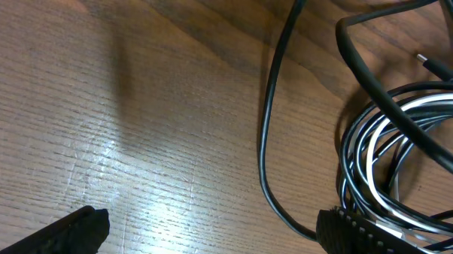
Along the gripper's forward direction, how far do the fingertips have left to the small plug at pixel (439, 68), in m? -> Around 0.082 m.
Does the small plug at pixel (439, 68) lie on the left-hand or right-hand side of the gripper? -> Right.
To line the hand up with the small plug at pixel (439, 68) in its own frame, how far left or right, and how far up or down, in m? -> Right: 0.139 m, up: 0.044 m.
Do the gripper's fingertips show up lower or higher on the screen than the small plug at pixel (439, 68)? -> Lower.
